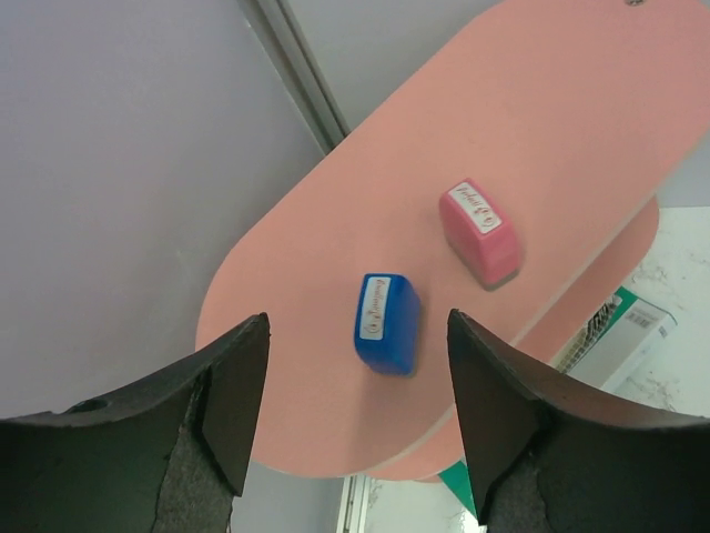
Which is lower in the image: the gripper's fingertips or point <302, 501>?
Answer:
point <302, 501>
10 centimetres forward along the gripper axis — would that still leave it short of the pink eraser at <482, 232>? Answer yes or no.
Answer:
no
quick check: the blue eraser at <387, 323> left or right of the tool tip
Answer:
right
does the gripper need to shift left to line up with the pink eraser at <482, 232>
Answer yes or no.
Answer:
no
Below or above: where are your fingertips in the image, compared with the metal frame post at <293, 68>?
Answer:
below
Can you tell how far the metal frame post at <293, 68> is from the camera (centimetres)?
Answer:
about 43.4 centimetres
